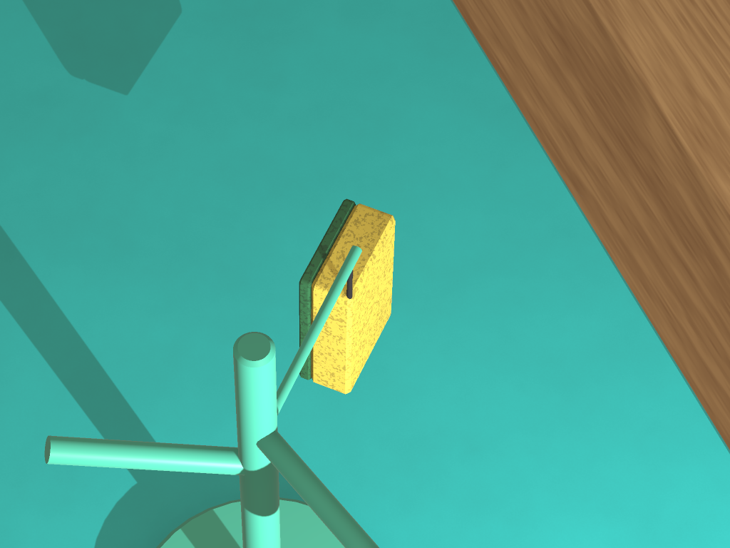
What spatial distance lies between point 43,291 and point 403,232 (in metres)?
0.20

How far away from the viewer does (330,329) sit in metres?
1.26

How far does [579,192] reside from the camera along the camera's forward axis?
2218 mm

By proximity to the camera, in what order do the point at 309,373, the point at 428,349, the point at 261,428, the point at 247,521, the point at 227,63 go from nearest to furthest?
the point at 261,428 < the point at 247,521 < the point at 309,373 < the point at 428,349 < the point at 227,63

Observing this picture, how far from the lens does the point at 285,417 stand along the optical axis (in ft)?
4.52

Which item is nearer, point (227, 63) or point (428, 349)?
point (428, 349)

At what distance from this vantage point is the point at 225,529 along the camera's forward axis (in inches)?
52.05

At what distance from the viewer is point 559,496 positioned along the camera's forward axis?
4.435 ft

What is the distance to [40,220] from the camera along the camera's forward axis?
1.45 meters

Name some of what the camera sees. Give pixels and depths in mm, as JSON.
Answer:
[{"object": "sponge", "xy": [347, 315], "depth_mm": 1243}]

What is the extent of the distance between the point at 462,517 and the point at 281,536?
0.10 meters

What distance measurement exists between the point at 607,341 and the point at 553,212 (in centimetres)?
8.9

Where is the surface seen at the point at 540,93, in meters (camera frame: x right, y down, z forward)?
(0.153, -0.158, 2.278)

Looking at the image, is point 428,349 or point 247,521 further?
point 428,349

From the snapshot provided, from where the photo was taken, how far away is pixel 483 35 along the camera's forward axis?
7.594 feet

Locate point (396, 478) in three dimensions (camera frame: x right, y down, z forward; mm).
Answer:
(16, 107, 1357)

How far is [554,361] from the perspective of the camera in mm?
1399

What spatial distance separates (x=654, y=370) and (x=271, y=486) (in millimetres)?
297
